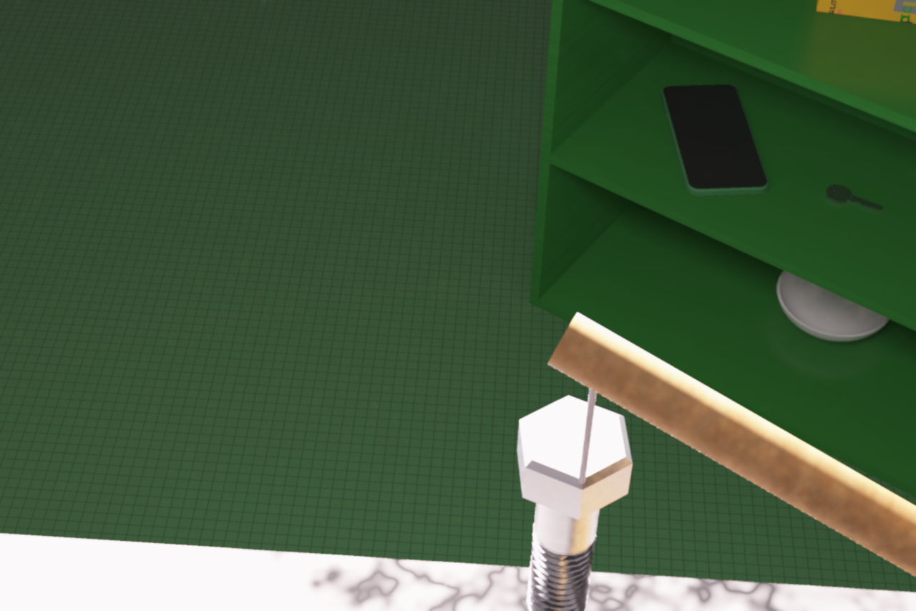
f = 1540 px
* **Distance (point (669, 442), point (549, 467)) (mm):** 1103
* **Distance (the bolt at (568, 498), point (6, 222)) (mm):** 1381
* **Distance (point (851, 519), point (826, 530)) (mm):** 1099
* **Distance (point (914, 511), point (893, 509)) (mm):** 5
